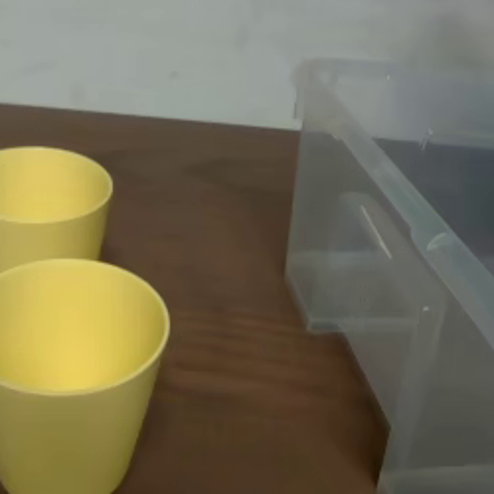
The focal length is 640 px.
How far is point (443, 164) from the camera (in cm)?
40.9
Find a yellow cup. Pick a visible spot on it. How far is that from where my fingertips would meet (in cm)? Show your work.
Where the fingertips would meet: pixel (177, 450), depth: about 9.5 cm
Yellow cup: pixel (64, 323), depth: about 27.3 cm
Forward = object depth - fingertip depth = 27.3 - 9.5 = 17.8 cm
Right of the fingertips: about -5.0 cm
Down from the fingertips: about 0.9 cm
Total distance = sqrt(forward^2 + right^2 + down^2) = sqrt(17.8^2 + (-5.0)^2 + 0.9^2) = 18.5 cm
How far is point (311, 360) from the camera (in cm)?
35.4
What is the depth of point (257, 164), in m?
0.551
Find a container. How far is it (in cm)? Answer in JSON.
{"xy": [459, 161], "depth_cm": 40.8}
